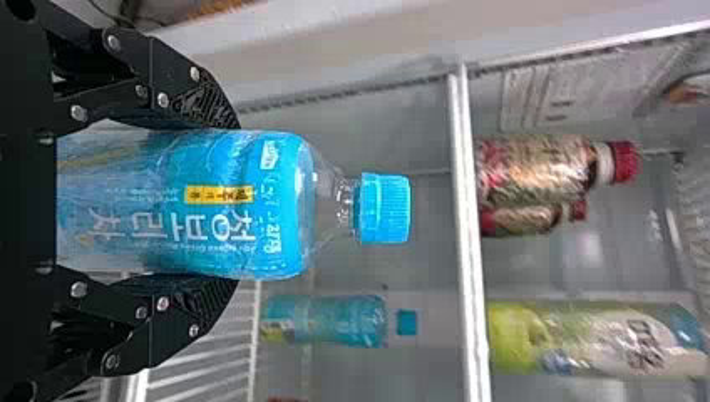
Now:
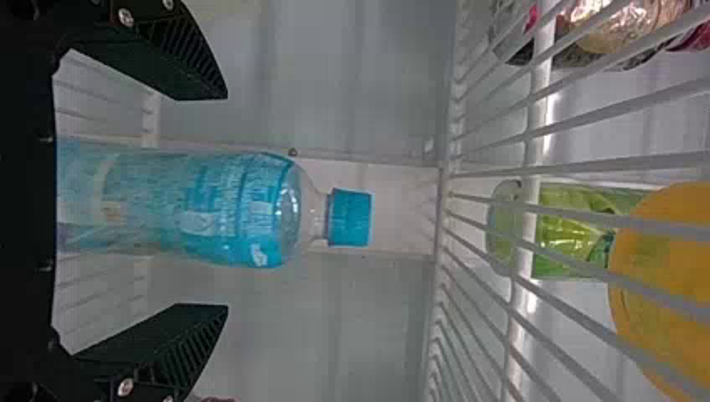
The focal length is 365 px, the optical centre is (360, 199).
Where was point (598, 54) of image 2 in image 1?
[521, 232]
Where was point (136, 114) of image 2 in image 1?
[302, 273]
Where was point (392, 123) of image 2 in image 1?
[441, 265]
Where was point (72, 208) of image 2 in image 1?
[296, 323]
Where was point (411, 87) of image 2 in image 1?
[449, 243]
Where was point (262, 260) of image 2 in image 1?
[369, 343]
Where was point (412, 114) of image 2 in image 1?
[452, 259]
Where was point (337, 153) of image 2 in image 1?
[410, 285]
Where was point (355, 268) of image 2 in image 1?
[429, 359]
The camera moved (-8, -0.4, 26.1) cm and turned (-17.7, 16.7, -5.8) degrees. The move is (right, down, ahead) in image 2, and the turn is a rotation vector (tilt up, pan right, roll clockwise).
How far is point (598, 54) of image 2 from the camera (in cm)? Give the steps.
In image 1: (521, 232)
Lens distortion: small
Without the rotation = (521, 232) rotated by (17.7, -16.7, 5.8) degrees = (408, 129)
Disparity in x = 408 - 598 = -190 px
Pixels from centre = 408 - 360 = 48 px
Depth = (focal length * move right - pixels from centre * move ahead) / disparity = (365 * (-8) - 48 * 26.1) / (-190) = (-2920 - 1252.8) / (-190) = -4172.8 / (-190) = 22.0 cm
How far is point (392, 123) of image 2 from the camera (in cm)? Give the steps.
In image 1: (441, 265)
Lens distortion: small
Without the rotation = (441, 265) rotated by (17.7, -16.7, 5.8) degrees = (331, 153)
Disparity in x = 331 - 392 = -61 px
Pixels from centre = 331 - 360 = -29 px
Depth = (focal length * move right - pixels from centre * move ahead) / disparity = (365 * (-8) - (-29) * 26.1) / (-61) = (-2920 - (-756.9)) / (-61) = -2163.1 / (-61) = 35.5 cm
